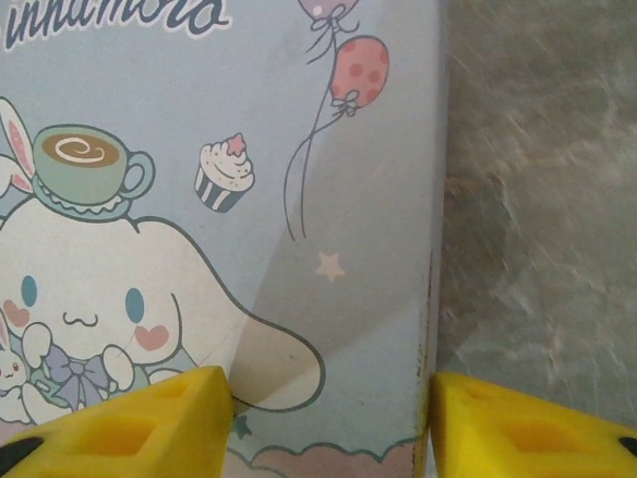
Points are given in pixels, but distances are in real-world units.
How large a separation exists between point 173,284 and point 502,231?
0.104 m

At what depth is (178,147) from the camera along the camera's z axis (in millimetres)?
112

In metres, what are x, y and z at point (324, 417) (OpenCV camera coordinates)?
(0.001, 0.040, 0.096)

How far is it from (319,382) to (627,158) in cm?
11.5

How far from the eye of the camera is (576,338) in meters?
0.135

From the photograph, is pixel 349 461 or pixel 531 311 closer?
pixel 349 461

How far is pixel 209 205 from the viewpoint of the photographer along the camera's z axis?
10.8cm

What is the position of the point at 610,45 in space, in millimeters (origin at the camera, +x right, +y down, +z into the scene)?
(90, -60, 127)

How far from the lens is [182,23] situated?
0.113 metres

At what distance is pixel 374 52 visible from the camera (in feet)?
0.308

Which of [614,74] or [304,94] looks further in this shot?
[614,74]

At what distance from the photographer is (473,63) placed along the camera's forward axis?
0.141 meters

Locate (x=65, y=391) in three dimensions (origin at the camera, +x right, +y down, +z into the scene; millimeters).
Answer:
(-73, 44, 124)

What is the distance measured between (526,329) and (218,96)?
0.120m

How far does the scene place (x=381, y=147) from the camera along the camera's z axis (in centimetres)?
9.4

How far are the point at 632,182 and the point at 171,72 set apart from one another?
0.139 meters

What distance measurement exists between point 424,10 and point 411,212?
4.4 cm

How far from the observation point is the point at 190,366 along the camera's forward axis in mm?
108

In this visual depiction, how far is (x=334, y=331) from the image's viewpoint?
0.096 meters

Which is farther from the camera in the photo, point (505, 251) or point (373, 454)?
point (505, 251)

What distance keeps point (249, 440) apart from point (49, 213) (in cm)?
8.8
